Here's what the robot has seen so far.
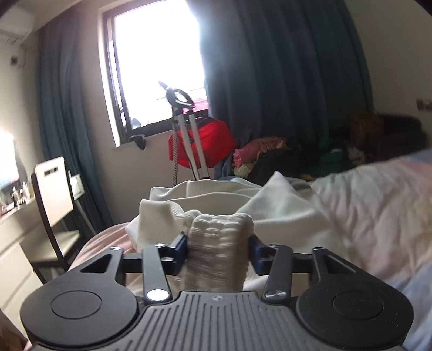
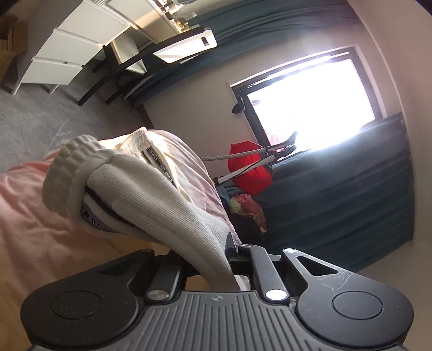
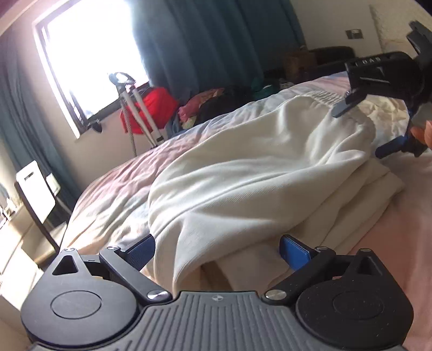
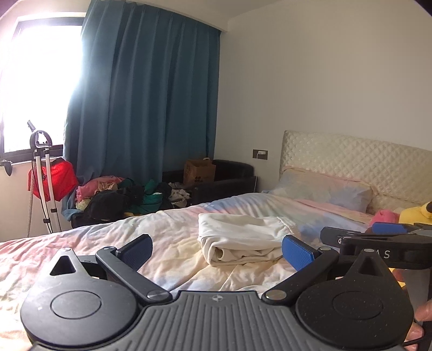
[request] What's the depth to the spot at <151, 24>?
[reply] About 57.7 inches
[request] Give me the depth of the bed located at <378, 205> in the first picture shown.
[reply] About 13.3 inches
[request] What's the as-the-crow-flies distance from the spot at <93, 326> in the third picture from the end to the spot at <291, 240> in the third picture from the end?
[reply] About 80.5 inches
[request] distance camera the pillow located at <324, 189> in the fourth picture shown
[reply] About 46.6 inches
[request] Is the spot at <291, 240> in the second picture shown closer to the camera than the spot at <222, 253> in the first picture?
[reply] No
